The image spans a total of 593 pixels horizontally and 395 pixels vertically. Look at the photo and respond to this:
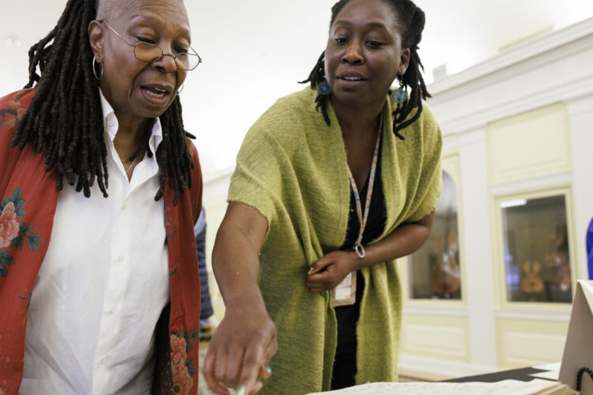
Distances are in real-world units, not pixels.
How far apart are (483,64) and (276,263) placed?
5631 millimetres

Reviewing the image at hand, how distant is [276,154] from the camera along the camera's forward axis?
1084mm

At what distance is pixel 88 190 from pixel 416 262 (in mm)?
6242

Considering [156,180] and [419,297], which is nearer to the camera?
[156,180]

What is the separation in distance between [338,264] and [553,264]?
16.6ft

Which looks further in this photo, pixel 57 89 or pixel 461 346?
pixel 461 346

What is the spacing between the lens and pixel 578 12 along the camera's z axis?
546 centimetres

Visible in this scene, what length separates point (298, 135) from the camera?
114 centimetres

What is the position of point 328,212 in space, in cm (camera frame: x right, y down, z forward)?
(7, 3, 114)

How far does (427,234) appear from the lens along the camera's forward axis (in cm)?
135

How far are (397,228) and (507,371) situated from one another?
18.0 inches

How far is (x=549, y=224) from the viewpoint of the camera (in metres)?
5.58

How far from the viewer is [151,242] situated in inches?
41.5

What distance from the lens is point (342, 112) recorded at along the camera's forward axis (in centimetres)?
122

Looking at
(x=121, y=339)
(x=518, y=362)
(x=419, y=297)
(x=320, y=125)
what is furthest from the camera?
(x=419, y=297)

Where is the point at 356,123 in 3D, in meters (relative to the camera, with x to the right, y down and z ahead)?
(0.13, -0.16, 1.24)

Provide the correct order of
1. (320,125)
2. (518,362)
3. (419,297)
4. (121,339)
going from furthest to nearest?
(419,297) → (518,362) → (320,125) → (121,339)

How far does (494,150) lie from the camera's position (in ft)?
20.2

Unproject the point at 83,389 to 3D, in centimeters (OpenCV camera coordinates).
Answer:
(-38, 35, 97)

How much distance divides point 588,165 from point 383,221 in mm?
4710

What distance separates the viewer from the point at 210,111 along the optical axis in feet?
29.0

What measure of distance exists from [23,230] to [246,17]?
18.4 ft

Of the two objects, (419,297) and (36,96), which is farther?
(419,297)
